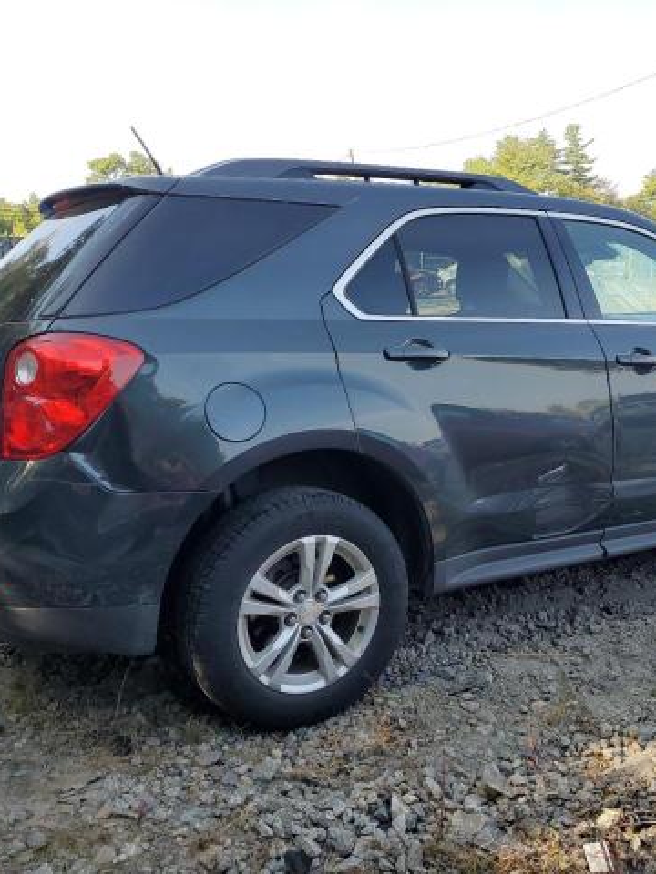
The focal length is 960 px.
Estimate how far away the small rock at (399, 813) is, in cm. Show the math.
Endpoints: (398, 795), (398, 833)
Physical size ≈ 10.4 cm
Apparent size = 833 - 795 = 38 px
Distance from the camera = focal length · physical size / apparent size = 960 · 10.4 / 38 = 262.7 cm
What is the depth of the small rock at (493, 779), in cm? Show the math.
Endpoints: (484, 763), (508, 794)
Physical size ≈ 11.4 cm
Apparent size = √((508 - 484)² + (794 - 763)²) = 39 px
Distance from the camera = focal length · physical size / apparent size = 960 · 11.4 / 39 = 280.6 cm
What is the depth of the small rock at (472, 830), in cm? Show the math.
Endpoints: (448, 826), (497, 831)
Physical size ≈ 13.2 cm
Apparent size = √((497 - 448)² + (831 - 826)²) = 49 px
Distance from the camera = focal length · physical size / apparent size = 960 · 13.2 / 49 = 258.6 cm
